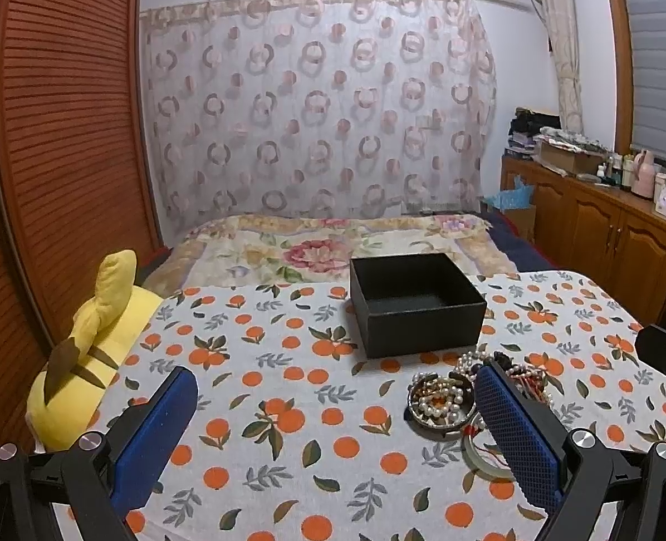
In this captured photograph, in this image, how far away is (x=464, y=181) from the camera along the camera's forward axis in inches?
86.39

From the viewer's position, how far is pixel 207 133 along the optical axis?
1.989m

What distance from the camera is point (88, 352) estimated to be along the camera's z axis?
467mm

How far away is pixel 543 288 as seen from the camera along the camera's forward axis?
456 millimetres

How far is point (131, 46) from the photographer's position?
2.982 ft

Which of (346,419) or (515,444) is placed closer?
(515,444)

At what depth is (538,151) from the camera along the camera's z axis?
1767 millimetres

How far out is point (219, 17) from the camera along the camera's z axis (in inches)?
65.07

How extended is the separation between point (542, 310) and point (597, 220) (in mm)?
1381

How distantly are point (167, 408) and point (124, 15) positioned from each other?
141.7cm

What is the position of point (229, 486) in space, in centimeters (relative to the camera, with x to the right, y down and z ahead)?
(-7.9, 16.5, 21.5)

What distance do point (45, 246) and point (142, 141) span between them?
0.685m

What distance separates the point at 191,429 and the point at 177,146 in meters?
2.189

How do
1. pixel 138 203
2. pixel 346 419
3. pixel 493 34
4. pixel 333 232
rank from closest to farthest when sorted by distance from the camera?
pixel 346 419 < pixel 138 203 < pixel 333 232 < pixel 493 34

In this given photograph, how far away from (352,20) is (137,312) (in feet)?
6.796

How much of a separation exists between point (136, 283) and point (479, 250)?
4.131 feet

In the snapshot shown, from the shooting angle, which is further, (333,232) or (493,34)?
(493,34)

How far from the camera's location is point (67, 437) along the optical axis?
0.343m

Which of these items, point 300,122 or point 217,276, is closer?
point 217,276

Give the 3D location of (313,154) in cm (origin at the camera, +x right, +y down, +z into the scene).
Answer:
(-12.8, -74.5, 211.2)

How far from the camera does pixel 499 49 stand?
1802 millimetres

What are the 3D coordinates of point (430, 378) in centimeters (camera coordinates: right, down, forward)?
(9.0, 9.9, 29.5)

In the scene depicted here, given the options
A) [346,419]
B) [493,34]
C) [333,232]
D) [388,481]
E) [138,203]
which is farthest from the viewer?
[493,34]
